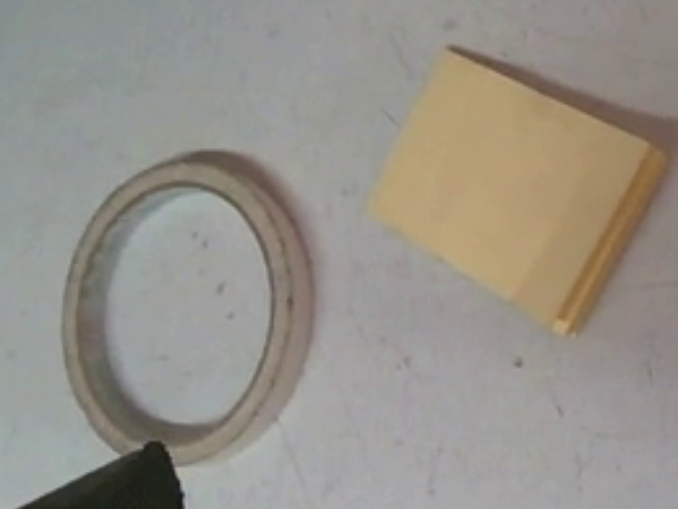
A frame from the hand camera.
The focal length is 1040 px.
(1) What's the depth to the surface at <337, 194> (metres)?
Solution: roughly 0.306 metres
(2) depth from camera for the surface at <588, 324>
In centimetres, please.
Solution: roughly 25.5 centimetres
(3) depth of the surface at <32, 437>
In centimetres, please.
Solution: roughly 36.3 centimetres
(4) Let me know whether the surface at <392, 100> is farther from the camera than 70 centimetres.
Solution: no
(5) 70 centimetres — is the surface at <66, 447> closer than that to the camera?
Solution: yes
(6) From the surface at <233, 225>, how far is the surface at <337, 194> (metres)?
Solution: roughly 0.038 metres
